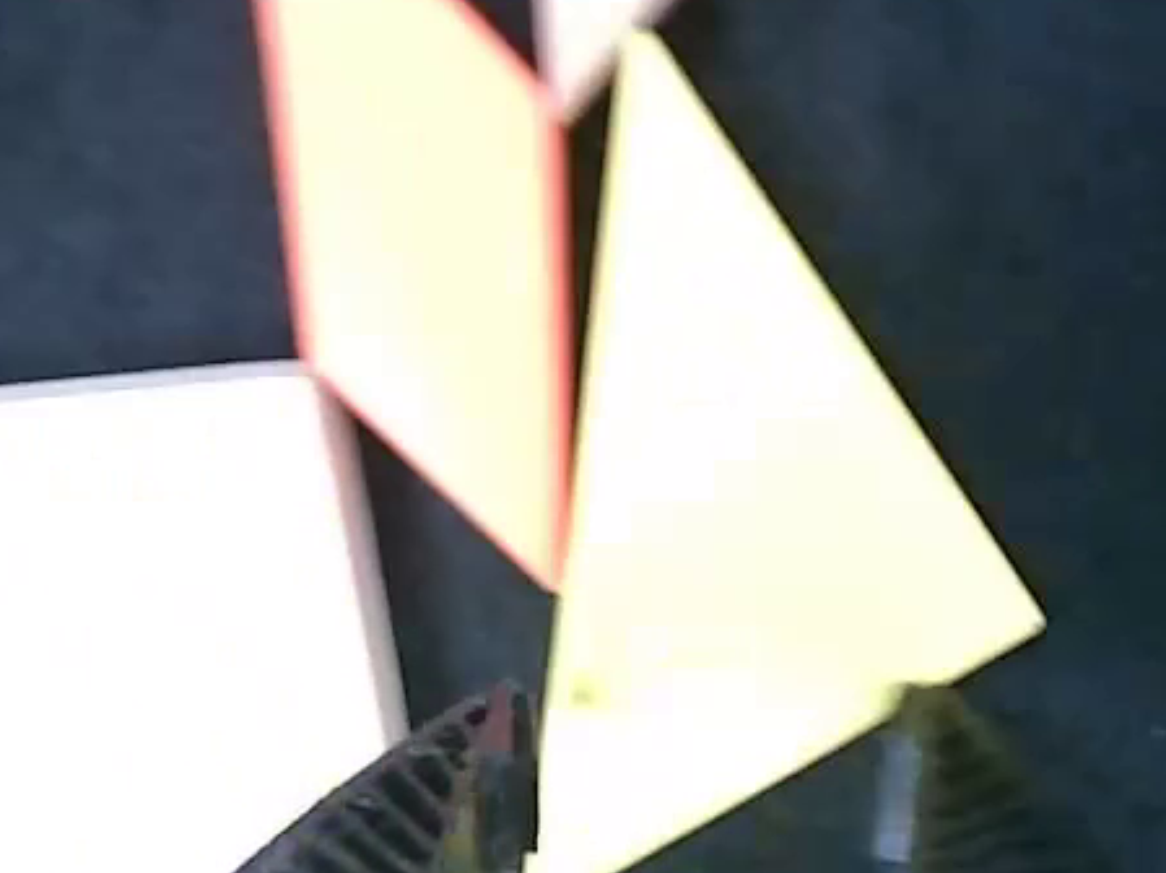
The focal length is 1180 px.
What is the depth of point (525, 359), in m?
0.115
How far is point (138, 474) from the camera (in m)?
0.125
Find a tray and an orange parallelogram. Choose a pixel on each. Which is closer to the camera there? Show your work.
Tray: pixel (86, 611), depth ~ 13.4 cm
Orange parallelogram: pixel (424, 248), depth ~ 11.2 cm
Comparison: 11.2 < 13.4
Answer: orange parallelogram
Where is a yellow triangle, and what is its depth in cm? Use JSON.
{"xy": [733, 531], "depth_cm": 12.1}
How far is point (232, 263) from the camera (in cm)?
12.0
